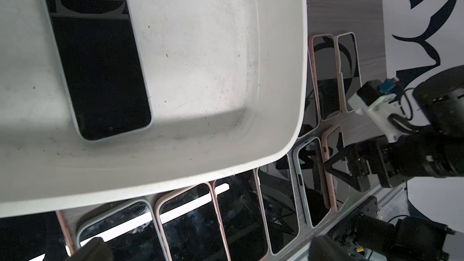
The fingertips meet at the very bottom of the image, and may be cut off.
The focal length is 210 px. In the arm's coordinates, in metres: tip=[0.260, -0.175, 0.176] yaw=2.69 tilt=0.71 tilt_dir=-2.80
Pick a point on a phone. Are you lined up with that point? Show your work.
Phone: at (87, 3)
Where the gripper would land, going straight down: (126, 182)
Error right in the image ≈ -0.038 m
Error up in the image ≈ 0.166 m
Image right, in the arm's axes = (cos(yaw), sin(yaw)) = (cos(2.69), sin(2.69)) = (-0.900, 0.436)
Image up, in the arm's axes = (-sin(yaw), cos(yaw)) = (-0.436, -0.900)
Move = error right · image right + error up · image up = -0.038 · (-0.900, 0.436) + 0.166 · (-0.436, -0.900) = (-0.038, -0.166) m
Target = tip + move = (0.260, -0.175) + (-0.038, -0.166) = (0.222, -0.341) m
Distance to move = √((-0.038)² + (-0.166)²) = 0.170 m
Lined up (within 0.02 m)? 0.170 ≥ 0.02, so no
